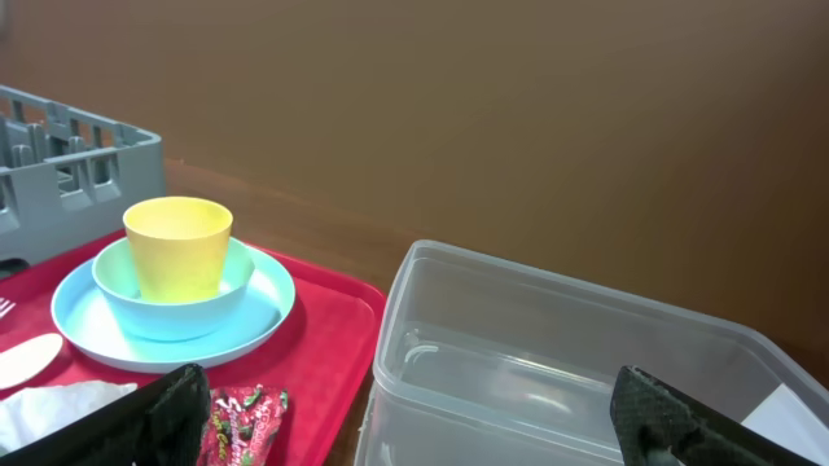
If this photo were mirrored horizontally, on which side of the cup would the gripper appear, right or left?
left
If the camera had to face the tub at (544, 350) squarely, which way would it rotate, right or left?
right
